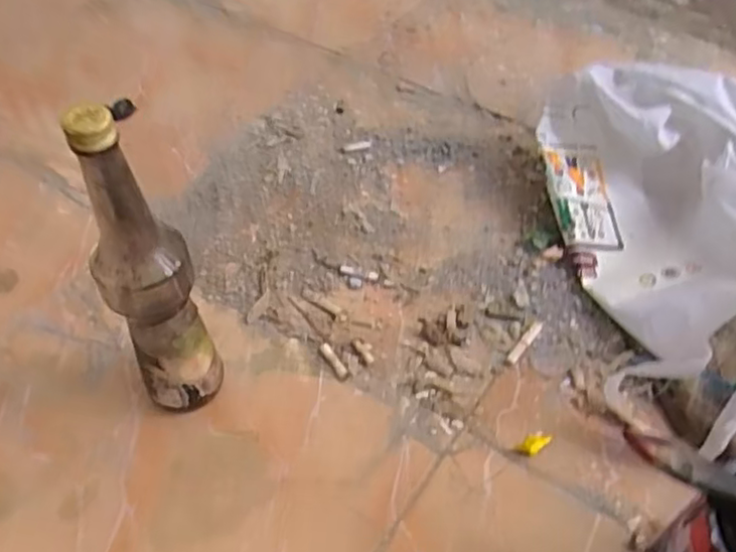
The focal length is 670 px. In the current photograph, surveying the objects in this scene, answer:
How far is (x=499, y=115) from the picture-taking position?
0.86 metres

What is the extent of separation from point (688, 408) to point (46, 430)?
1.794ft

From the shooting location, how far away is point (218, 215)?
73.8cm

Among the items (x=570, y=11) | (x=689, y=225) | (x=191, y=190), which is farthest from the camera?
(x=570, y=11)

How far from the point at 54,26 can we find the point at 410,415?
0.96 meters

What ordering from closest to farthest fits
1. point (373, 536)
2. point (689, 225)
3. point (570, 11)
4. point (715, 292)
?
point (373, 536)
point (715, 292)
point (689, 225)
point (570, 11)

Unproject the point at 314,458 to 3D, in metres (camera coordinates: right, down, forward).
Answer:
(-0.045, 0.152, 0.550)

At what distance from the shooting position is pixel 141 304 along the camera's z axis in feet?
1.52

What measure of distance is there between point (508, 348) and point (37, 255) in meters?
0.48

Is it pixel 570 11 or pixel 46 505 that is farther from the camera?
pixel 570 11

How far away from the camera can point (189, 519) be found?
511 millimetres

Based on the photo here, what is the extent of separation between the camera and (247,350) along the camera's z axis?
626 millimetres

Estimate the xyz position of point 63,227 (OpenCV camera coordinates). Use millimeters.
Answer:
(-337, -53, 736)

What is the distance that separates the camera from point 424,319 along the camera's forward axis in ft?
2.10

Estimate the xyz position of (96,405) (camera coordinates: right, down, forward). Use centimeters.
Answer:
(-24.2, 11.6, 58.4)

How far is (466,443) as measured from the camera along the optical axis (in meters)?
0.56

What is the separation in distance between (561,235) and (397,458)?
0.29 m

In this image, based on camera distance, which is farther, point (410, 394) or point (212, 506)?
point (410, 394)

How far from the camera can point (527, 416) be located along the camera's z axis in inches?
22.88

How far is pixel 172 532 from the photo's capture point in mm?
503

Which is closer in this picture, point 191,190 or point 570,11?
point 191,190

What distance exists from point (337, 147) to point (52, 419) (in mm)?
441

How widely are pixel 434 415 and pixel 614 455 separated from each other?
14.9 cm
